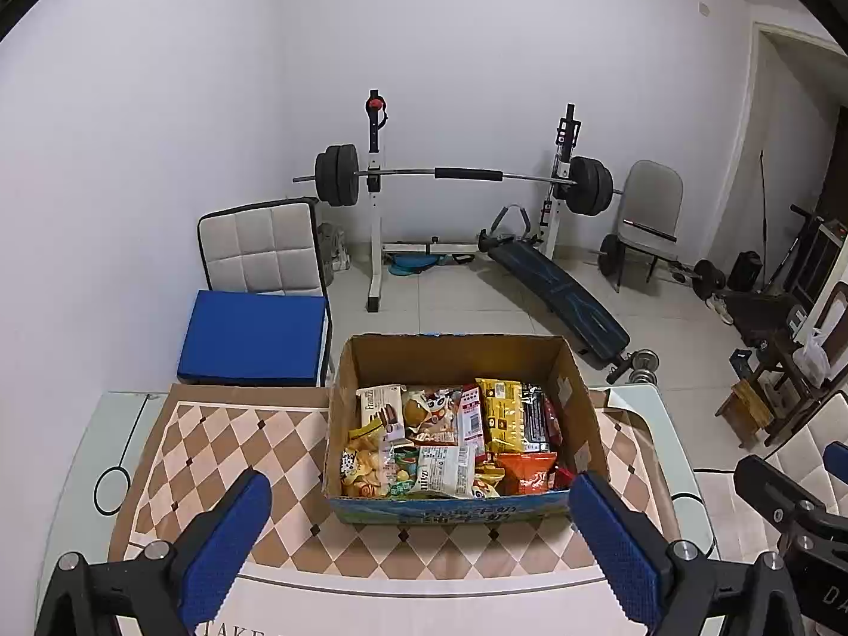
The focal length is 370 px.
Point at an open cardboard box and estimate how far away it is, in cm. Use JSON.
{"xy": [580, 404], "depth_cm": 47.4}
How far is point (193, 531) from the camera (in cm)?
7.5
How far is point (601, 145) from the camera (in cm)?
169.1
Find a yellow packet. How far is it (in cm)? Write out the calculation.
Location: (500, 416)
Opposite edges: (485, 416), (522, 414)
Size in the image = sqrt((522 - 485)^2 + (416 - 414)^2) = 37 px
True size: about 5.5 cm
Distance from the camera = focal length * true size / size in the image = 370 * 5.5 / 37 = 55.0 cm
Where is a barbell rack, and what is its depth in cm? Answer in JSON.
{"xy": [452, 175], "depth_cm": 161.9}
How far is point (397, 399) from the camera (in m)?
0.544
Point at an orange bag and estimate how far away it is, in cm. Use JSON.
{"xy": [527, 473], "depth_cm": 44.7}
